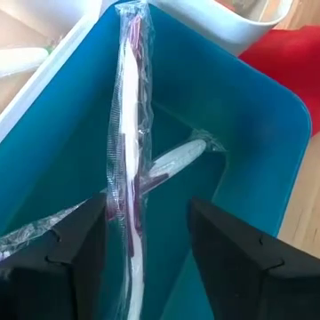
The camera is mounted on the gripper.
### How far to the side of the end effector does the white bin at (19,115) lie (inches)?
It's 2.1 in left.

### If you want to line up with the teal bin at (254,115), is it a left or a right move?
Confirmed: right.

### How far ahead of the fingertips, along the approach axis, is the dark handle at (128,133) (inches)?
Approx. 1.5 in.

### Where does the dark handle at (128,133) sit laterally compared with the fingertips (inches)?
0.3 in left.

